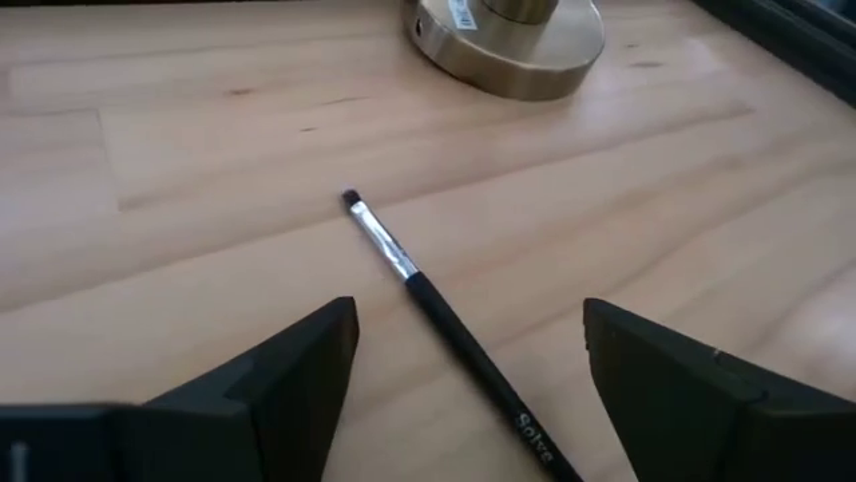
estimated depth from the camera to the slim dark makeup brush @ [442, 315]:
11 cm.
